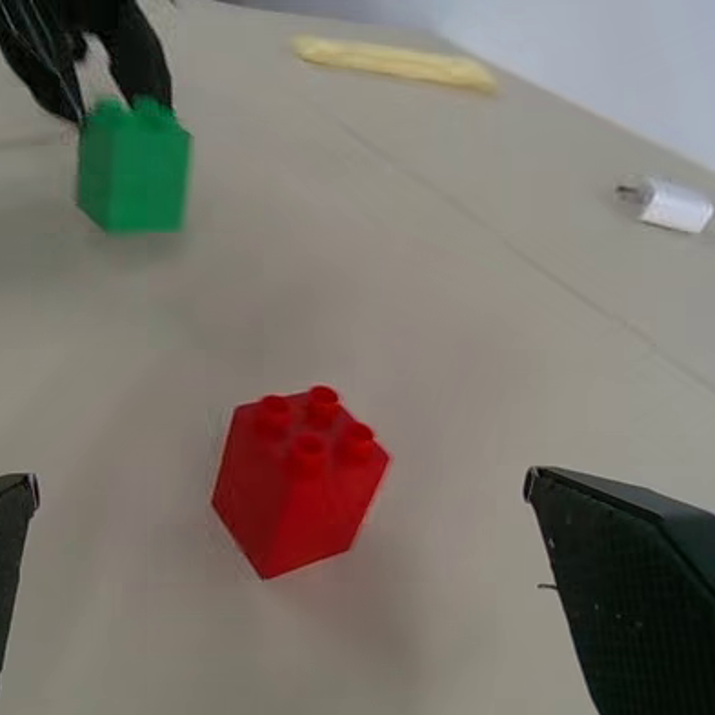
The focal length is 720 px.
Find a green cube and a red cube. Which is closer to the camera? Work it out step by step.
Green cube: at (131, 150), depth ≈ 29.4 cm
Red cube: at (302, 468), depth ≈ 17.4 cm
Comparison: 17.4 < 29.4
Closer: red cube
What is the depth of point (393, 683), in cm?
17.4
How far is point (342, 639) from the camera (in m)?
0.182
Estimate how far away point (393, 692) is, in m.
0.171
